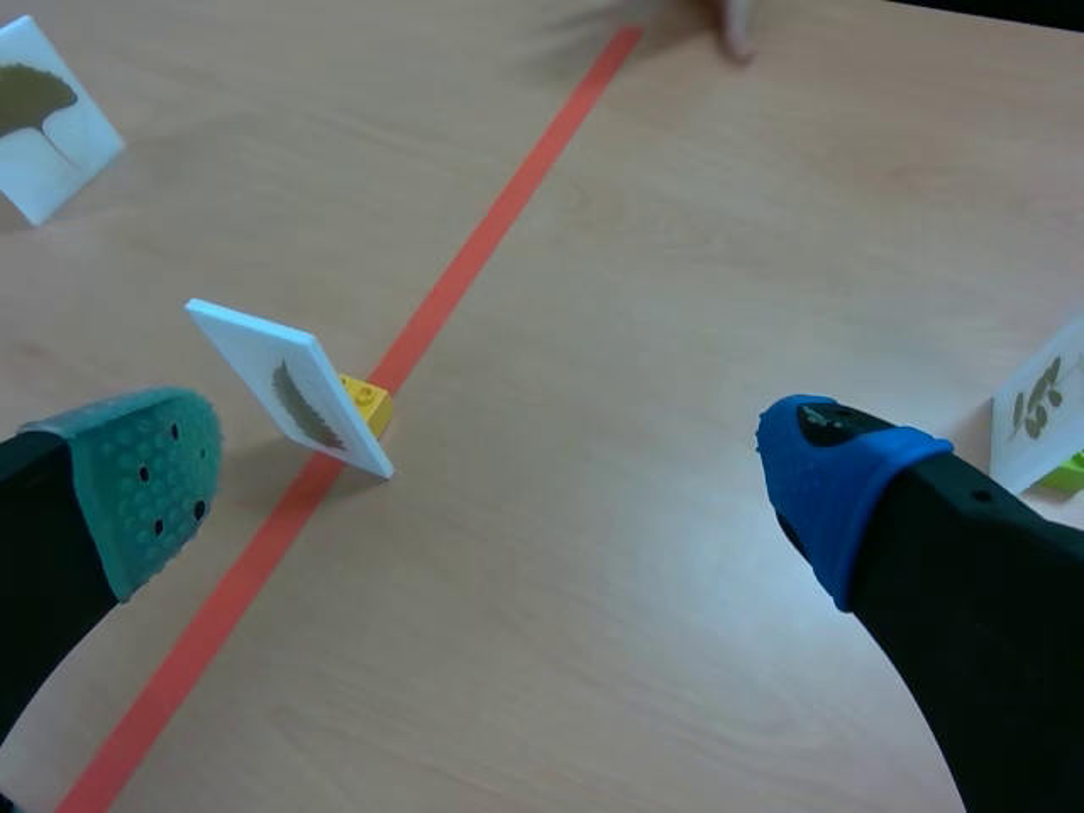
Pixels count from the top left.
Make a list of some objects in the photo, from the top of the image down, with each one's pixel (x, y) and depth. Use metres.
white card: [55, 139]; 0.447 m
white card: [287, 368]; 0.280 m
yellow toy brick: [373, 403]; 0.352 m
white card: [1039, 415]; 0.288 m
green toy brick: [146, 463]; 0.093 m
red tape strip: [109, 771]; 0.286 m

